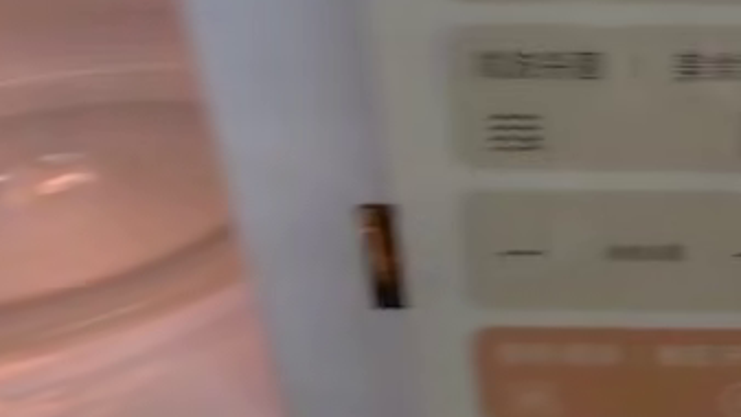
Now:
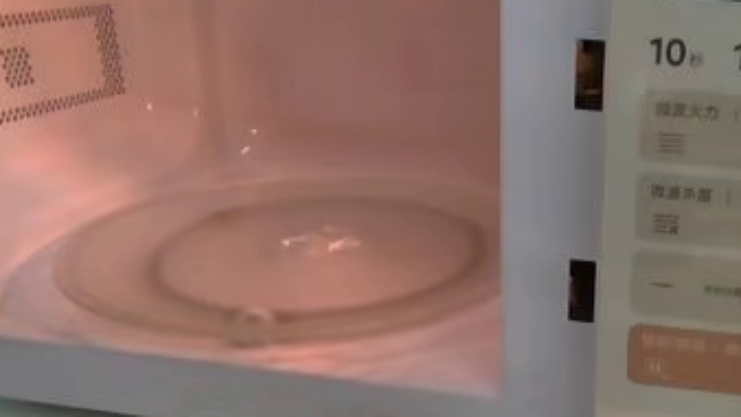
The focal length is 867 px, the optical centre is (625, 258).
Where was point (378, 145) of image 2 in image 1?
[150, 29]
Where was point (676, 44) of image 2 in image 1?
out of view
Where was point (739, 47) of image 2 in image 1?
out of view
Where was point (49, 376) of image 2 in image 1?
out of view
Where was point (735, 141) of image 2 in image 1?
out of view
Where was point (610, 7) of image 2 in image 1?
out of view
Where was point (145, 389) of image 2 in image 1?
out of view
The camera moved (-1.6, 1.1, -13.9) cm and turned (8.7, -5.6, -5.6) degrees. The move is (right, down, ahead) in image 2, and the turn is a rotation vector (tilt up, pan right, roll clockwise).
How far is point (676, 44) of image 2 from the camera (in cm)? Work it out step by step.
Same point in image 1: out of view, so can't triangulate
Estimated depth: about 25.4 cm
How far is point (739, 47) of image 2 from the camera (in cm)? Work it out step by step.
Same point in image 1: out of view, so can't triangulate
Estimated depth: about 25.1 cm
